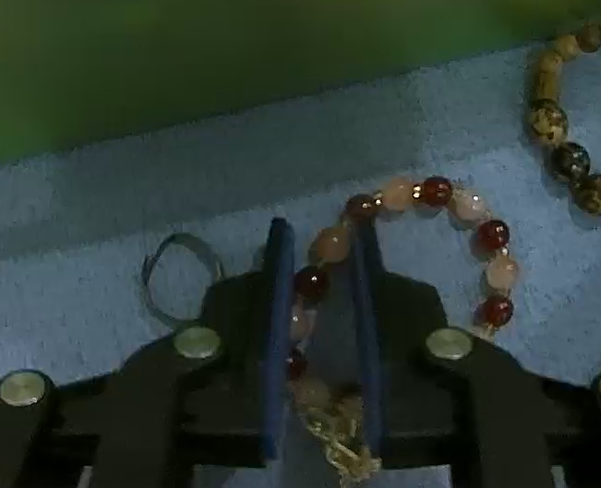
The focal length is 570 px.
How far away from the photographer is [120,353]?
128 millimetres

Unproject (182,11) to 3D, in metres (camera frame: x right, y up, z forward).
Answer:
(-0.020, 0.039, 0.089)

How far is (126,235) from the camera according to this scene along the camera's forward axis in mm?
133

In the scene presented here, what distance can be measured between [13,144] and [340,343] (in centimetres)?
9.0

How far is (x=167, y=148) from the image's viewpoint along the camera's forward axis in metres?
0.137

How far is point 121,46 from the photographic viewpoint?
0.095m

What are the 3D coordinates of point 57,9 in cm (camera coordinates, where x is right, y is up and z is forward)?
(-3.9, 3.5, 7.8)

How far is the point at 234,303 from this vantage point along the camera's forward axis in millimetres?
97

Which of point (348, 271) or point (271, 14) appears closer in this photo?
point (271, 14)

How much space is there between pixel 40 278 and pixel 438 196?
9.9 cm

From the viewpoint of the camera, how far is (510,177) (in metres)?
0.139

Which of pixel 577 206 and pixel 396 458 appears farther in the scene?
pixel 577 206

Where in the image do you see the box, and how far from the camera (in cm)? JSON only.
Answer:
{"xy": [224, 49], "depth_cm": 10.6}

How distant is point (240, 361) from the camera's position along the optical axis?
8.4 centimetres

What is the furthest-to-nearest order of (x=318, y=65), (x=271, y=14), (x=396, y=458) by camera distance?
(x=318, y=65), (x=271, y=14), (x=396, y=458)

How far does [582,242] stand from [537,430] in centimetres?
8.6

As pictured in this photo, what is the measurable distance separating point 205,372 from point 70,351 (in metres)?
0.063

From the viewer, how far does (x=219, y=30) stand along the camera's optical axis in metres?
0.099
